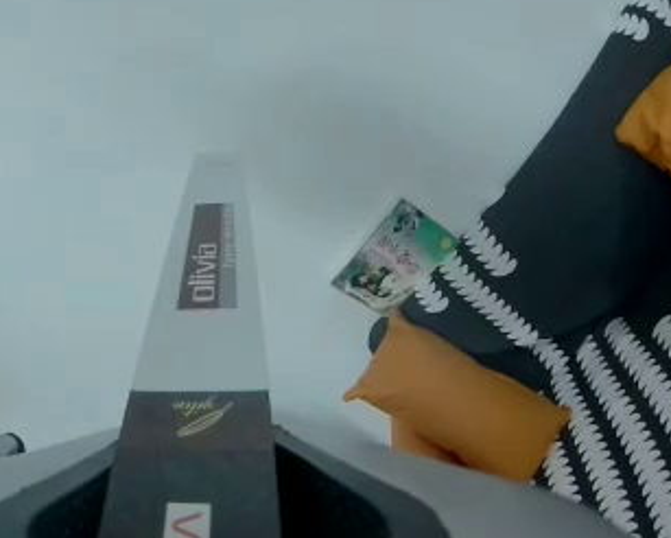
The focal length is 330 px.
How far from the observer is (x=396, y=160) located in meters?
0.574

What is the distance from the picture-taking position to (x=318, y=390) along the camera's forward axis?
84.4 centimetres

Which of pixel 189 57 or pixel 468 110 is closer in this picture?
pixel 189 57

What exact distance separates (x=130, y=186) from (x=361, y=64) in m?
0.489

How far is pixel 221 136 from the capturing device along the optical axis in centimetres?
53.8

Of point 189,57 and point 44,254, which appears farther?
point 44,254

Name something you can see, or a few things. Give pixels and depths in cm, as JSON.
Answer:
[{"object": "book", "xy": [394, 254], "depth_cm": 64.5}]

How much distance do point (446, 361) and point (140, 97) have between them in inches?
28.14

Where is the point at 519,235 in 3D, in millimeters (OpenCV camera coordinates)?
(316, -56, 582)

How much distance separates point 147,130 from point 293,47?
302 millimetres

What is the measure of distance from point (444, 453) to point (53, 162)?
985mm

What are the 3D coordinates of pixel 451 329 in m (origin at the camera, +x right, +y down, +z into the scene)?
(0.219, 0.110, 0.648)

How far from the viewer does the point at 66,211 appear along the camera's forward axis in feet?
1.926

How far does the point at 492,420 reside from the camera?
0.540 metres

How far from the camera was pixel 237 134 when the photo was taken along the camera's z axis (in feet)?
1.767

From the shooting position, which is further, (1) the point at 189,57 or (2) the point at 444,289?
(2) the point at 444,289

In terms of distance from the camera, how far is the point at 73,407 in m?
0.979

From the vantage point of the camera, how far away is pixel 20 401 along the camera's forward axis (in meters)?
1.018
